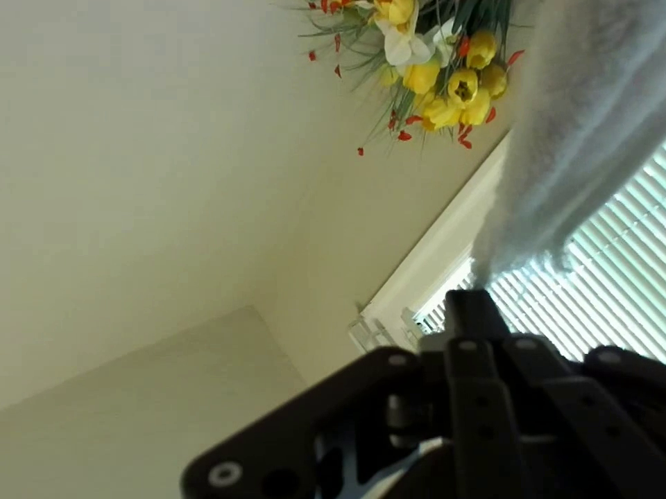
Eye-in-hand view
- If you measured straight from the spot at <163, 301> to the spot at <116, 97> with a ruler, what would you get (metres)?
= 0.61
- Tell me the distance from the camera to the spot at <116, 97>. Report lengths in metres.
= 0.73
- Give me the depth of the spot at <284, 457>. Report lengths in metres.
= 0.09
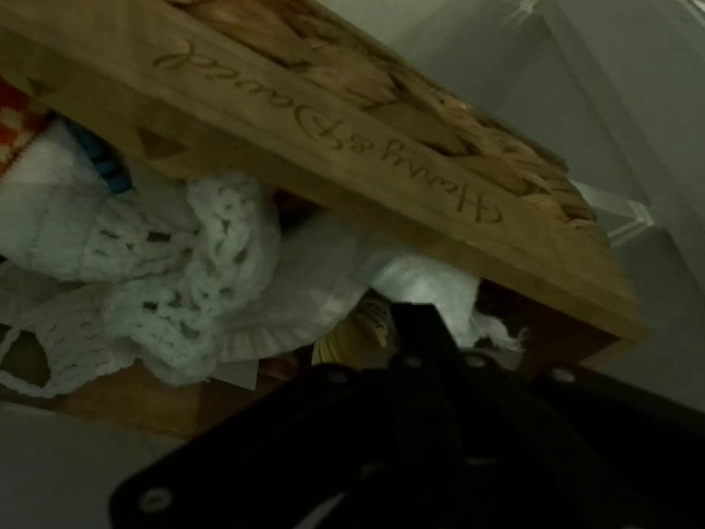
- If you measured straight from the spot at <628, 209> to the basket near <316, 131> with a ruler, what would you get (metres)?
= 0.26
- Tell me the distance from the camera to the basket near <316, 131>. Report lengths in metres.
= 0.16
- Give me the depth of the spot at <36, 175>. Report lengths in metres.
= 0.18
